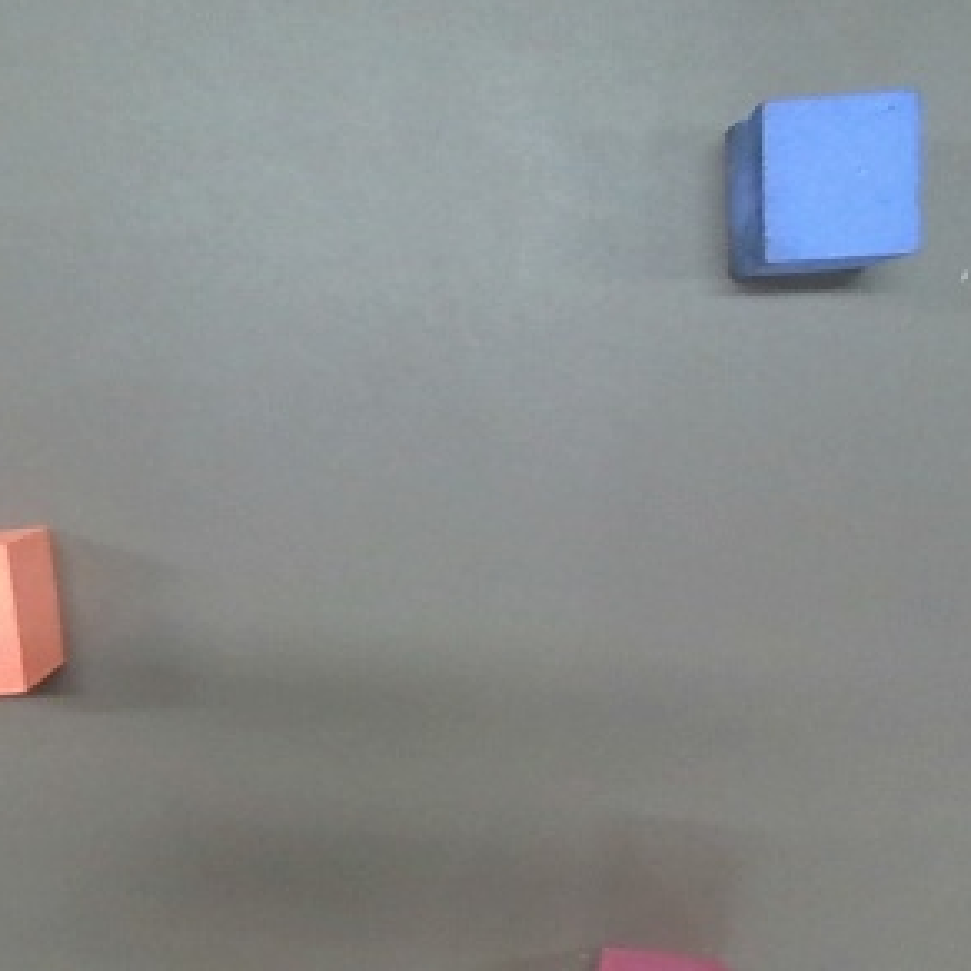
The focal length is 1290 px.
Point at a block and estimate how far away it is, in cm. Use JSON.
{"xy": [819, 167], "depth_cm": 47.9}
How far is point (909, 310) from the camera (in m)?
0.547
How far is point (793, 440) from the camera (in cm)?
56.0
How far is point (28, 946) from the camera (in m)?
0.616
